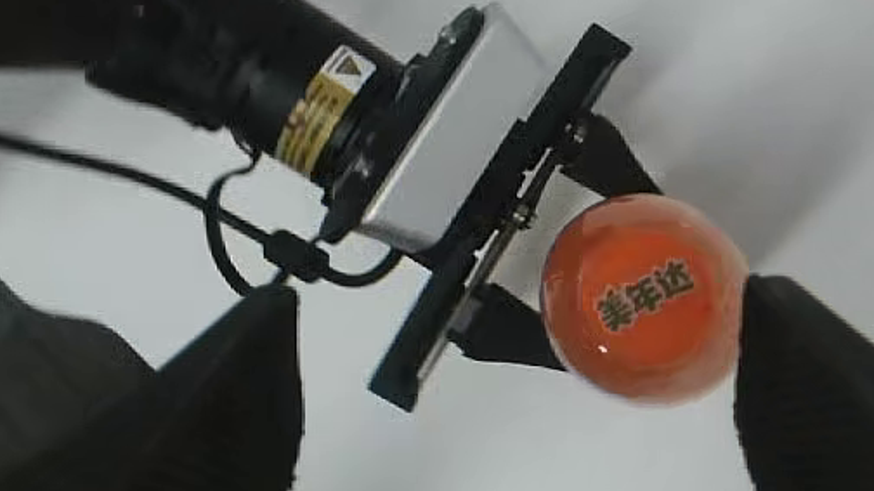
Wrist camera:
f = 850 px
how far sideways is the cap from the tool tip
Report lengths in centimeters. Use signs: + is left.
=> -2.7
